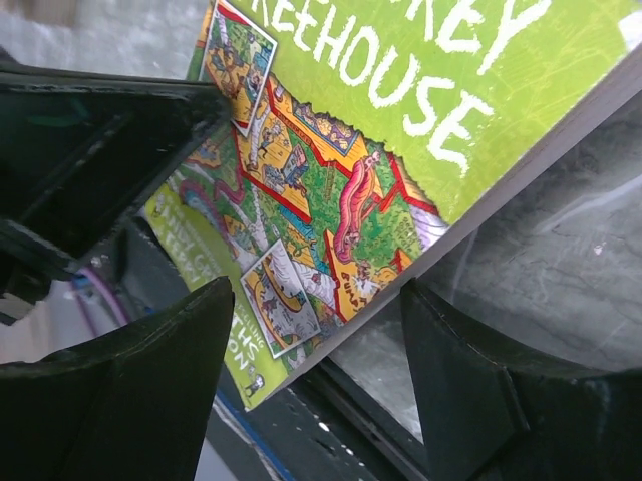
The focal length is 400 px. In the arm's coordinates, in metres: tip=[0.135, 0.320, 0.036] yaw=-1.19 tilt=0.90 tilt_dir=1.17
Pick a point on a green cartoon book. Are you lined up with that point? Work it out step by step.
Green cartoon book: pixel (391, 120)
Spot straight below the gripper: (314, 287)
Offset right in the image ~ 0.035 m
Offset up in the image ~ 0.060 m
Image right, in the arm's axes = (cos(yaw), sin(yaw)) = (cos(-1.19), sin(-1.19)) = (0.372, -0.928)
Image up, in the arm's axes = (-sin(yaw), cos(yaw)) = (0.928, 0.372)
Move = offset right * image right + offset up * image up = 0.035 * (0.372, -0.928) + 0.060 * (0.928, 0.372) = (0.069, -0.010) m
Goal = tip + move = (0.135, 0.320) + (0.069, -0.010) = (0.204, 0.310) m
Distance to move = sqrt(0.069**2 + (-0.010)**2) = 0.070 m
Lined up (within 0.02 m)? 0.070 >= 0.02, so no
